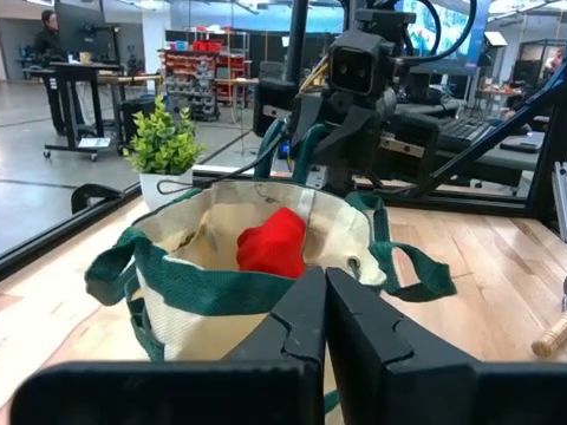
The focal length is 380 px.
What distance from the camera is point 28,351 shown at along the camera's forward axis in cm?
32.6

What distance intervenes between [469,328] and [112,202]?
54.6 cm

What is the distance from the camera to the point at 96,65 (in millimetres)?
3617

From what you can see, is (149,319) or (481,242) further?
(481,242)

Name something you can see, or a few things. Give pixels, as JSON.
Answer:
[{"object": "green carry handles", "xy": [405, 262]}]

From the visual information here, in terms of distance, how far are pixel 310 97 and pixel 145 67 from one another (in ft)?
16.123

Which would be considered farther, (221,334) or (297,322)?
(221,334)

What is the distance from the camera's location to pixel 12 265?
443 millimetres

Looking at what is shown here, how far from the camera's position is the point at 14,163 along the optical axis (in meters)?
3.644

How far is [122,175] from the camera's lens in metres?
3.505

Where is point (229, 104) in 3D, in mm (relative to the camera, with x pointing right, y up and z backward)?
(-677, 1364, -4857)

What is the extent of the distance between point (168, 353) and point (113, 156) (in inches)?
168.75

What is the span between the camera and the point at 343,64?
355 mm

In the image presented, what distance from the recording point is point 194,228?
29.0 cm

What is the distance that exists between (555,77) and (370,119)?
47.2 centimetres

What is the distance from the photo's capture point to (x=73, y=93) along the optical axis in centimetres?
379.3

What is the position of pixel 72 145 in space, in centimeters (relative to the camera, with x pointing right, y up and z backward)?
(-209.2, 66.2, -381.7)

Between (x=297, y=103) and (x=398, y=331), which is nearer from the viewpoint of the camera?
(x=398, y=331)
